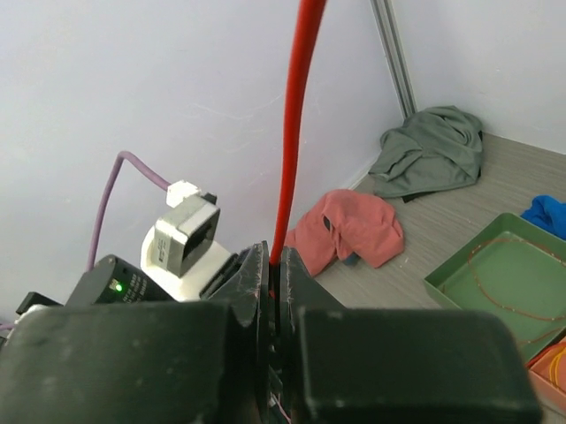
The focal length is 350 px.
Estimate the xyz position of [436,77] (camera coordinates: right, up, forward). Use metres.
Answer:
(0.354, 0.313, 0.800)

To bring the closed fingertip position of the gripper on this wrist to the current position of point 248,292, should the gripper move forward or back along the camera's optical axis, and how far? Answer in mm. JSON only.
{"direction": "back", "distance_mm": 59}

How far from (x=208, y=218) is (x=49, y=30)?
1.616 feet

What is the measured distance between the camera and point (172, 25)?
583 millimetres

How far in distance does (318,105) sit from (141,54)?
1.285 ft

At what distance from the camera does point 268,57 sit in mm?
693

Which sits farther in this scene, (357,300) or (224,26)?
(357,300)

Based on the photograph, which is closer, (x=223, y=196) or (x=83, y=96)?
(x=83, y=96)

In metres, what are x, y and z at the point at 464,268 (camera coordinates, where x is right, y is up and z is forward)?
(0.331, -0.104, 0.631)

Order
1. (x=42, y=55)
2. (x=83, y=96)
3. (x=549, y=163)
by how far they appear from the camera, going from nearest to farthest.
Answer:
1. (x=42, y=55)
2. (x=83, y=96)
3. (x=549, y=163)

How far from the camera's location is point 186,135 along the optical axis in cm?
67.9

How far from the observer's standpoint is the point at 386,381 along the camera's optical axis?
0.03m

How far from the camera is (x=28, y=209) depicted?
0.60 meters

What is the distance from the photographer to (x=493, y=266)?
0.61 m

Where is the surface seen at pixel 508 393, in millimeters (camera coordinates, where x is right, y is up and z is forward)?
(19, -15, 29)

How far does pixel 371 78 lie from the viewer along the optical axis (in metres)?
0.84

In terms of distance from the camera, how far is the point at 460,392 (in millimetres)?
29

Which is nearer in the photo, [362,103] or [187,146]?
[187,146]

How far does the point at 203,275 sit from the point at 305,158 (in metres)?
0.64

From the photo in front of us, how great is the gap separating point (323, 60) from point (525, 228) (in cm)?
51.6

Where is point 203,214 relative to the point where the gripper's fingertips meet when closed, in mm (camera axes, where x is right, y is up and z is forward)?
(-50, 16, 77)

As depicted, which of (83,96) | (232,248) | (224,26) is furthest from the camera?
(232,248)

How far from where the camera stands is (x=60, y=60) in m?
0.53

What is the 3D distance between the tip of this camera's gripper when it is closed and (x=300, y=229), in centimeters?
67.9

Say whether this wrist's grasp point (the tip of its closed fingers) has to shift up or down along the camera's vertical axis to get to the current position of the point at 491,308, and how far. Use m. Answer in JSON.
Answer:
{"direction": "down", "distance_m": 0.145}

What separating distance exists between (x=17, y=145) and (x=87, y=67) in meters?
0.17

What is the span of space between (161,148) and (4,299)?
16.00 inches
